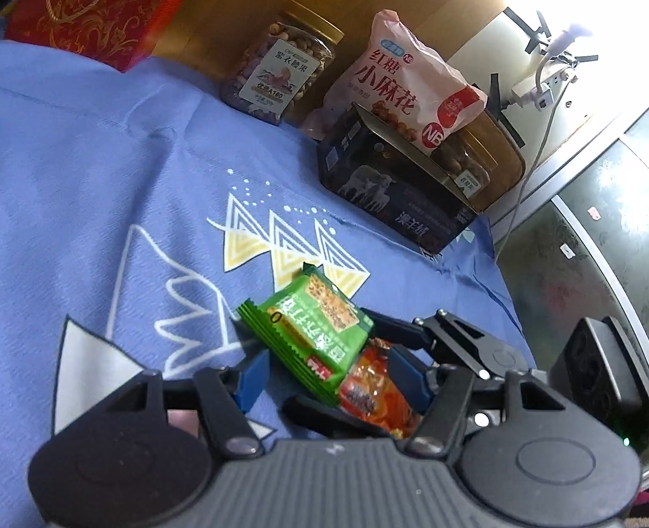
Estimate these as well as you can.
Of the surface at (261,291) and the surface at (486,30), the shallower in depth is the surface at (261,291).
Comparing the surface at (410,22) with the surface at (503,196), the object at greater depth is the surface at (503,196).
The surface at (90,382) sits 9.3 centimeters from the camera.
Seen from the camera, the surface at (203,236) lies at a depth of 17.8 centimeters.
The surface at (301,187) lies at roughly 30.6 centimeters from the camera.
